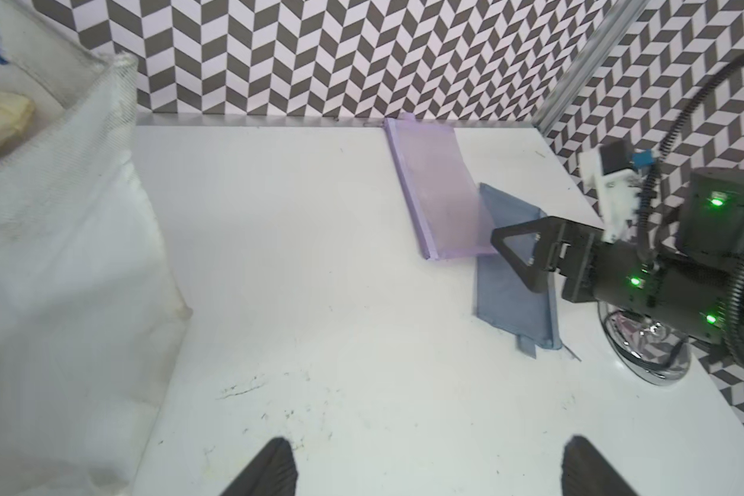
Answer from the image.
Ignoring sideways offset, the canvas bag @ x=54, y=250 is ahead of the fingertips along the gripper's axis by 6.5 cm.
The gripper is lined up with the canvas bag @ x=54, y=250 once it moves 12.7 cm to the left and 1.1 cm up.
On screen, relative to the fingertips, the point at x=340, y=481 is lower.
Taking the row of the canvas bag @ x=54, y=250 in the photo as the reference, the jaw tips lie below it.
